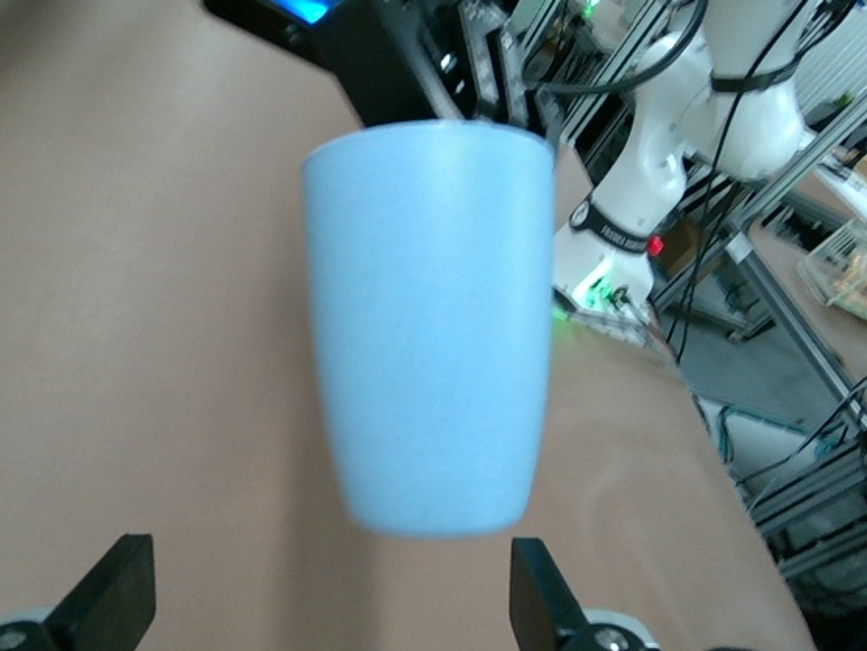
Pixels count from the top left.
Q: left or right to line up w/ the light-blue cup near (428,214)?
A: Should be right.
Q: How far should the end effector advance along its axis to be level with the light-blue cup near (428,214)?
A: 1.3cm forward.
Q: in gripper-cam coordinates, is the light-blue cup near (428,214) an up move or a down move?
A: Up, in the camera frame.
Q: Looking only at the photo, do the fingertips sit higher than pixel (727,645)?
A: Yes.
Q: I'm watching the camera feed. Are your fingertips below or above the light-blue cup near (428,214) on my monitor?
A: The fingertips appear below the light-blue cup near (428,214) in the camera image.
